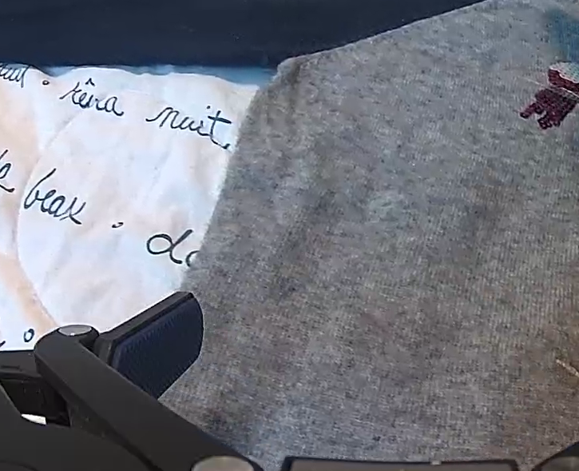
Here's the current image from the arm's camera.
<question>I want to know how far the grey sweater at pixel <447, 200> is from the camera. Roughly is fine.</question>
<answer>about 24 centimeters</answer>
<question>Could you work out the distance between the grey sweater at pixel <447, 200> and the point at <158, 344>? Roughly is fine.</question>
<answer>about 16 centimeters</answer>
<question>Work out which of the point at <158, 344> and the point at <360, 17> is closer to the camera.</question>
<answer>the point at <158, 344></answer>
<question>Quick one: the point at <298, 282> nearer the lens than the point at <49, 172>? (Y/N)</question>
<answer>Y</answer>
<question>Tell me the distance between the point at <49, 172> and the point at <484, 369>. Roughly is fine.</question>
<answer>about 22 centimeters</answer>
